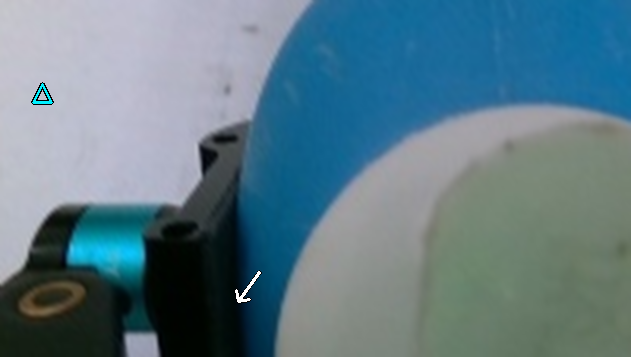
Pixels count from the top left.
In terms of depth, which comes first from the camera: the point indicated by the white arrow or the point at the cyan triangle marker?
The point indicated by the white arrow.
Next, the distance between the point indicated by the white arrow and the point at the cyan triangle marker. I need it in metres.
Approximately 0.306 metres.
